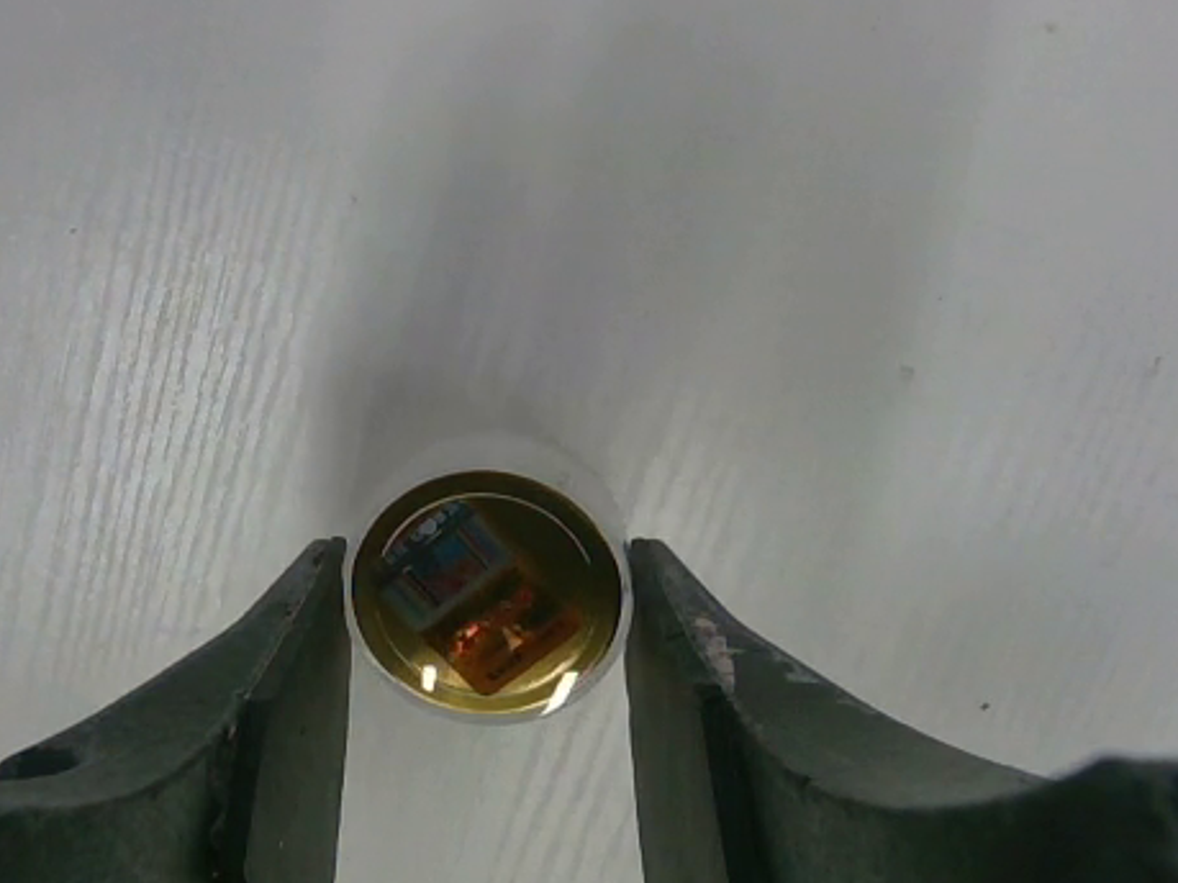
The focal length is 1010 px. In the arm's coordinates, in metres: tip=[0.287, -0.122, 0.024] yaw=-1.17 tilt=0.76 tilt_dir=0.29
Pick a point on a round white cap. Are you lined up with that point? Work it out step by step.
Round white cap: pixel (488, 601)
Spot straight below the gripper: (489, 563)
Error right in the image ≈ -0.001 m
Error up in the image ≈ -0.001 m
Image right, in the arm's axes = (cos(yaw), sin(yaw)) = (cos(-1.17), sin(-1.17)) = (0.390, -0.921)
Image up, in the arm's axes = (-sin(yaw), cos(yaw)) = (0.921, 0.390)
Move = error right × image right + error up × image up = -0.001 × (0.390, -0.921) + (-0.001) × (0.921, 0.390) = (-0.001, 0.001) m
Goal = tip + move = (0.287, -0.122) + (-0.001, 0.001) = (0.286, -0.121) m
Distance to move = √((-0.001)² + 0.001²) = 0.001 m
Lined up (within 0.02 m)? 0.001 < 0.02, so yes
